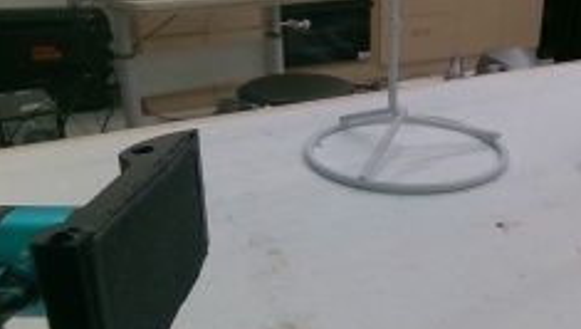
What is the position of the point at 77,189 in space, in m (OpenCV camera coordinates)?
(-0.125, 0.014, 0.339)

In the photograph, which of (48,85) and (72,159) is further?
(48,85)

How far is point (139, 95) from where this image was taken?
1.83 m

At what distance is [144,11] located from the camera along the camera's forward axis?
138.0cm

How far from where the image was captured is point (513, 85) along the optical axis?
0.52 metres

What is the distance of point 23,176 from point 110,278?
32.7cm

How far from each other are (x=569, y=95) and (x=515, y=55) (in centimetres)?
212.3

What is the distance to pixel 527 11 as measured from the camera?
3.30 meters

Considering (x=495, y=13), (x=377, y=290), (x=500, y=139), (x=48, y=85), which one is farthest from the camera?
(x=495, y=13)

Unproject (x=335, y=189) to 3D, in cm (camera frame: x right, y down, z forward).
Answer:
(2.7, 1.4, 31.8)

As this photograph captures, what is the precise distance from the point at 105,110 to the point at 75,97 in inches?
5.43

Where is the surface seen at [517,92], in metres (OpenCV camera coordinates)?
(0.222, -0.070, 0.498)

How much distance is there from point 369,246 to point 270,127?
7.48 inches

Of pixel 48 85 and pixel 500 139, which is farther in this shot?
pixel 48 85

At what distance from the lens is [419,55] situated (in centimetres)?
308.2

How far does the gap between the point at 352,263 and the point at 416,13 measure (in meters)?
2.95

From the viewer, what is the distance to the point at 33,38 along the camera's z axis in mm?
2470

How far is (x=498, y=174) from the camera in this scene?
0.32m

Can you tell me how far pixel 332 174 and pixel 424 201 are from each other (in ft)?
0.20

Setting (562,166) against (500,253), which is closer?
(500,253)

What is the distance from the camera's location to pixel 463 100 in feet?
1.58

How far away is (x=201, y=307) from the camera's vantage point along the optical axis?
22.4 cm

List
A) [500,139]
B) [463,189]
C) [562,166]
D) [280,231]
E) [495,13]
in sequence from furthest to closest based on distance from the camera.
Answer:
[495,13] → [500,139] → [562,166] → [463,189] → [280,231]
